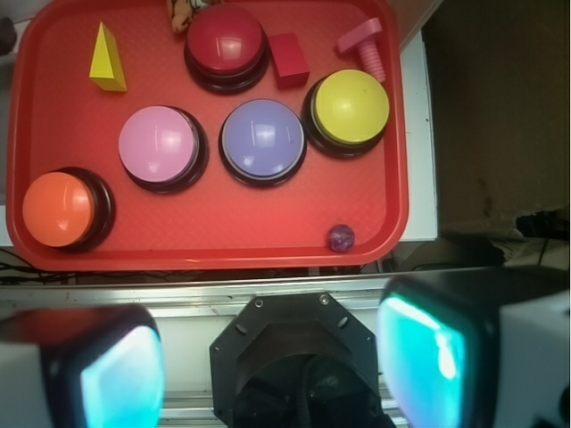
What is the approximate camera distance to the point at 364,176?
1.023ft

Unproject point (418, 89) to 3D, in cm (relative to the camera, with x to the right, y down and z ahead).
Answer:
(16.9, -14.8, 32.7)

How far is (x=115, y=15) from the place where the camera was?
1.008ft

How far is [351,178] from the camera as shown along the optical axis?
31.1cm

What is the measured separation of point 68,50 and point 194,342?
34.9 cm

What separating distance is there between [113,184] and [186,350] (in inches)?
7.41

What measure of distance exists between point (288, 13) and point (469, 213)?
1.025 ft

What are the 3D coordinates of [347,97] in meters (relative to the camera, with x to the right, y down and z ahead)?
(0.072, -0.115, 0.276)

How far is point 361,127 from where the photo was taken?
0.279 metres

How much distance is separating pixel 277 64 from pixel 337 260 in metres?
0.206

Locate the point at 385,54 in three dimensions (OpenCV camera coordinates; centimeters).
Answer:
(12.2, -17.4, 30.3)

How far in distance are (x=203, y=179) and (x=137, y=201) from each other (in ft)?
0.237

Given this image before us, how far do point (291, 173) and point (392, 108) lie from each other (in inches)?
5.00

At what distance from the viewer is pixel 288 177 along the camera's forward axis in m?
0.298

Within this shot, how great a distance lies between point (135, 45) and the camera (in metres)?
0.307

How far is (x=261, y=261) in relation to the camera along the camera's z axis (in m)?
0.291

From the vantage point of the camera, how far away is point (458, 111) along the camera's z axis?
32.2 centimetres

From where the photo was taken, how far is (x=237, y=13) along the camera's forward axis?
272 millimetres
